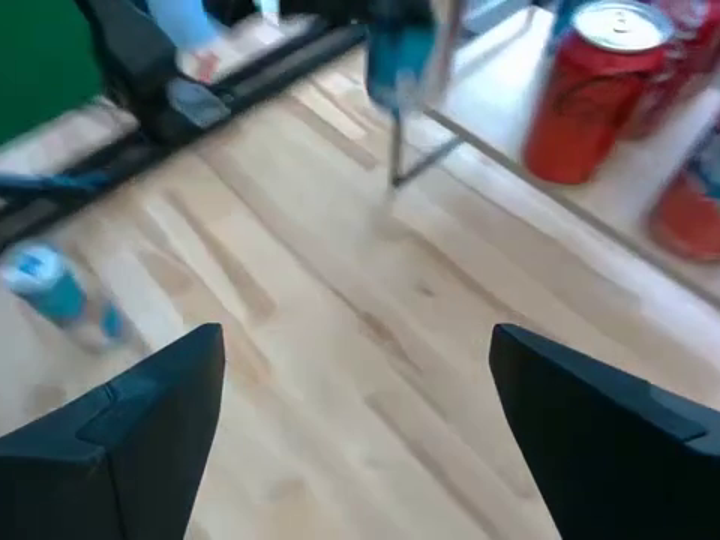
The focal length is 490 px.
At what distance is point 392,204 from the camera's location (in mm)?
590

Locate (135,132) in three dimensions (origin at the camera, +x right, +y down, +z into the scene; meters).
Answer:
(-0.307, -0.188, 0.648)

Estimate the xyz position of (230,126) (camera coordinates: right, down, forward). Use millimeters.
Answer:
(-183, -201, 675)

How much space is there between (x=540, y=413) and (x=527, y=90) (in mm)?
444

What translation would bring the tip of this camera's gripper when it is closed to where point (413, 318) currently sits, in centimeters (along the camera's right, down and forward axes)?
(5.1, 3.2, 40.1)

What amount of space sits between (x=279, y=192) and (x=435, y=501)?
0.384m

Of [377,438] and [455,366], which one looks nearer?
[377,438]

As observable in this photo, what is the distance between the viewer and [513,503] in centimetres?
41.9

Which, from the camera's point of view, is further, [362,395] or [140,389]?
[362,395]

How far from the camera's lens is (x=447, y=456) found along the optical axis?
0.439 m

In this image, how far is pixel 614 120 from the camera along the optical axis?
1.123 feet

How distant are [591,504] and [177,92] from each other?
69.3 centimetres

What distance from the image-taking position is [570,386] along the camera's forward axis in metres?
0.082

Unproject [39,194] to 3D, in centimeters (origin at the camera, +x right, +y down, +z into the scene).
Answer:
(-37.3, -8.8, 54.2)

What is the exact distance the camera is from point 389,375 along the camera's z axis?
1.572ft

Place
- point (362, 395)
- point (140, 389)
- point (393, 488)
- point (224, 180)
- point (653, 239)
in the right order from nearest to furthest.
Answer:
point (140, 389)
point (653, 239)
point (393, 488)
point (362, 395)
point (224, 180)

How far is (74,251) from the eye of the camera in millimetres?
569

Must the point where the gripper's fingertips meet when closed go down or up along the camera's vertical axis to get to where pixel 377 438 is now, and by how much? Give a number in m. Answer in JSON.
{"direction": "down", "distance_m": 0.135}

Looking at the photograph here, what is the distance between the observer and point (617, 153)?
42.5 cm

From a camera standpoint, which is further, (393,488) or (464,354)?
(464,354)

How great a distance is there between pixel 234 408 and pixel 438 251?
10.75 inches

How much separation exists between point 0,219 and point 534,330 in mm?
642

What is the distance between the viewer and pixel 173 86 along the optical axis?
65.0 cm

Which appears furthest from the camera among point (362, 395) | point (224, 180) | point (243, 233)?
point (224, 180)

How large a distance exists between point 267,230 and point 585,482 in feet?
1.716

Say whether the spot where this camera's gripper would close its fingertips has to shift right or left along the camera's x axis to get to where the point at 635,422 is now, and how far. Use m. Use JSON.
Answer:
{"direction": "right", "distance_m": 0.035}

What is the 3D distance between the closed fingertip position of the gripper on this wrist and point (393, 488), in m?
0.360
